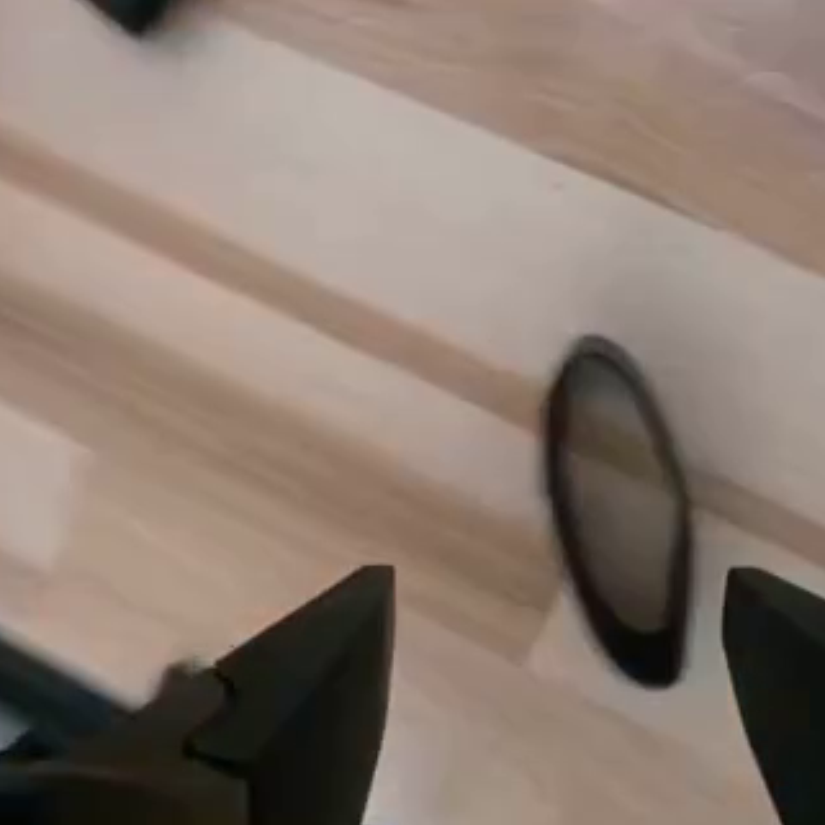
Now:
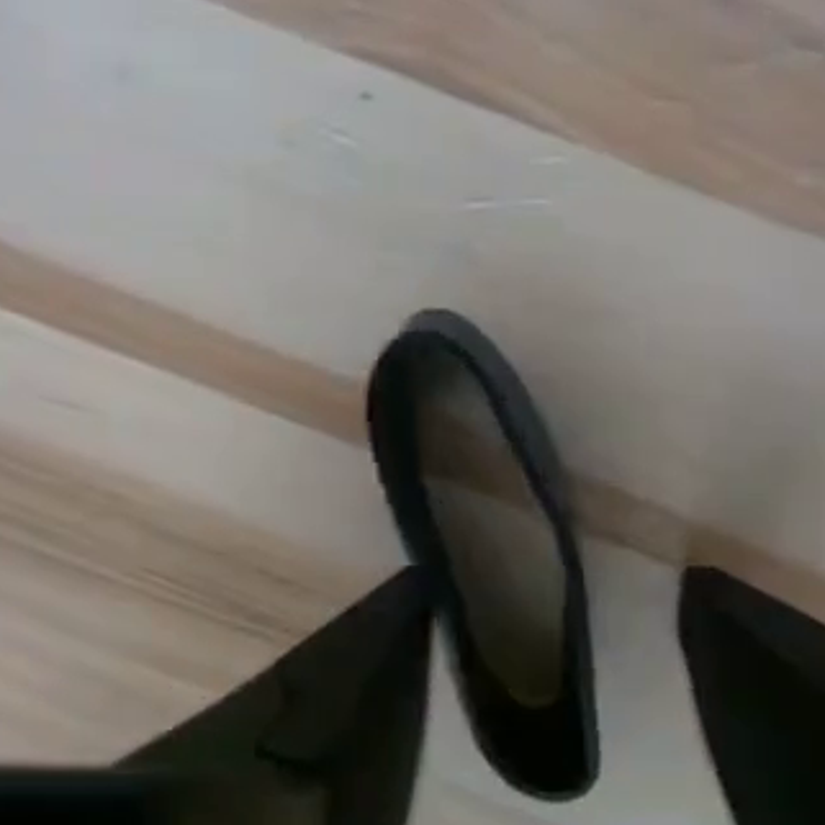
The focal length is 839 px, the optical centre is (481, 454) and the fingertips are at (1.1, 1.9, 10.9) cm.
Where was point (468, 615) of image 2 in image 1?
[591, 564]
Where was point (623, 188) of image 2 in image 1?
[740, 259]
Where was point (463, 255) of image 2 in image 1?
[617, 299]
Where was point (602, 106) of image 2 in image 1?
[729, 201]
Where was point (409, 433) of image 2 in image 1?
[562, 421]
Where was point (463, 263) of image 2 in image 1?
[616, 304]
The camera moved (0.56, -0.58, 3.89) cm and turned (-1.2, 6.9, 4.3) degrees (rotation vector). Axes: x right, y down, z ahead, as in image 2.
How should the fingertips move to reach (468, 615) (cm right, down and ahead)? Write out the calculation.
In image 1: (591, 564)
Lens distortion: small
With the camera's turn undone = (591, 564) rotated by (1.2, -6.9, -4.3) degrees = (496, 541)
Shift in y = 541 - 615 = -74 px
Pixels from centre = 541 - 454 = 87 px
Depth = (focal length × move down - pixels from centre × move ahead) / shift = (839 × (-0.58) - 87 × 3.89) / (-74) = (-486.62 - 338.43) / (-74) = -825.05 / (-74) = 11.1 cm
Right of the camera = (x - centre x) × depth / focal length = (468 - 481) × 11.1 / 839 = -0.2 cm
Down from the camera = (y - centre y) × depth / focal length = (615 - 454) × 11.1 / 839 = 2.1 cm
Offset = (right, down, depth) - fingertips = (-0.2, 2.1, 11.1) - (1.1, 1.9, 10.9) = (-1.3, 0.2, 0.2) cm
Would closing now pinch that exact spot? yes
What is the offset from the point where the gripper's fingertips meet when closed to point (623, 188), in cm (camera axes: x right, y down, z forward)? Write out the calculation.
In image 1: (740, 259)
Lens distortion: small
With the camera's turn undone = (740, 259) rotated by (1.2, -6.9, -4.3) degrees = (618, 231)
Shift in y = 231 - 188 = 43 px
Pixels from centre = 231 - 454 = -223 px
Depth = (focal length × move down - pixels from centre × move ahead) / shift = (839 × (-0.58) - (-223) × 3.89) / 43 = (-486.62 - (-867.47)) / 43 = 380.85 / 43 = 8.9 cm
Right of the camera = (x - centre x) × depth / focal length = (623 - 481) × 8.9 / 839 = 1.5 cm
Down from the camera = (y - centre y) × depth / focal length = (188 - 454) × 8.9 / 839 = -2.8 cm
Offset = (right, down, depth) - fingertips = (1.5, -2.8, 8.9) - (1.1, 1.9, 10.9) = (0.4, -4.7, -2.0) cm
Would closing now pinch that exact spot? no
